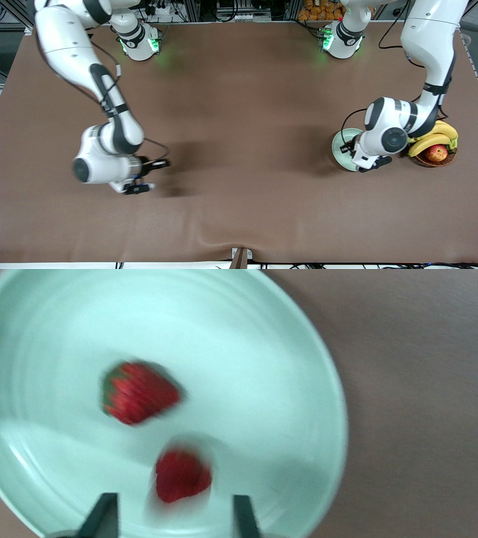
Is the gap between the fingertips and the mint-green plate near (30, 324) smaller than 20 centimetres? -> yes
